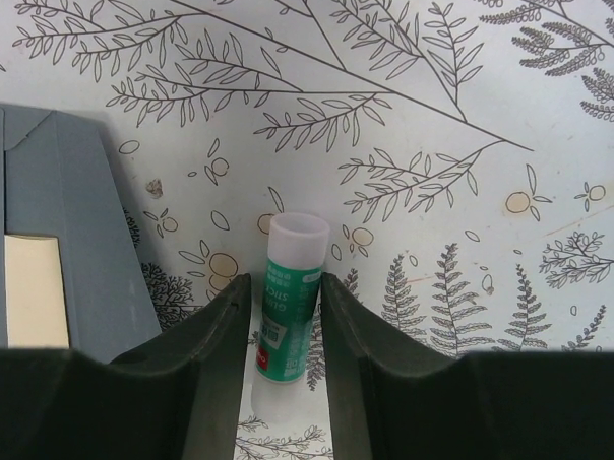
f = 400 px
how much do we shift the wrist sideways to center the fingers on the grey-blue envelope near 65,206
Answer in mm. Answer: Approximately 77 millimeters left.
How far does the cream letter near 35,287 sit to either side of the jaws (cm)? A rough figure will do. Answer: Looks like 10 centimeters left.
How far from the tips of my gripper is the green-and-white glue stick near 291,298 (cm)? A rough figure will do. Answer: That's about 1 centimeter.
